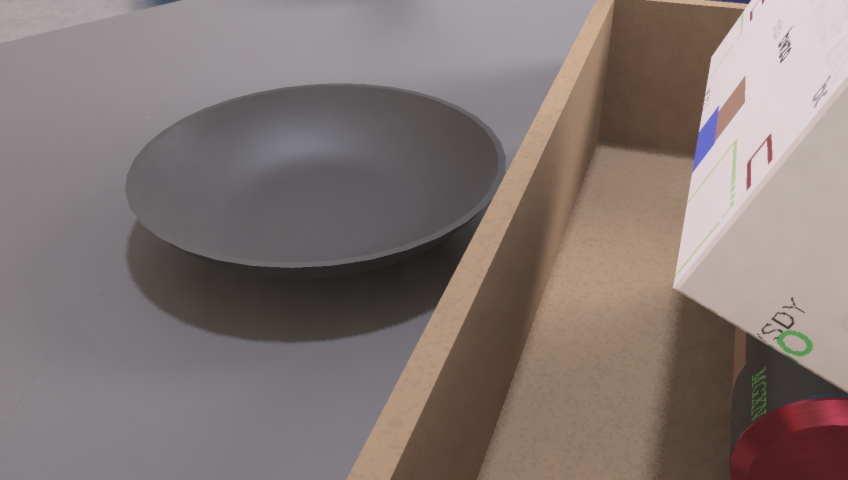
Say the depth of pixel <835, 120>. In cm, please.
Answer: 13.4
Which is nearest the camera out of the bowl at <316, 179> and pixel <766, 426>?
Answer: pixel <766, 426>
need distance pixel <320, 187> to the bowl at <316, 179>
In cm, please.
Answer: 0.8
In the actual world, pixel <640, 398> is how far from pixel <219, 37>? In cm, please.
Answer: 39.7
Straight-line distance, pixel <669, 291> to pixel <688, 91>? In cm, please.
Answer: 11.9
distance from pixel <766, 426> to pixel <835, 120>? In cm, please.
Answer: 9.1
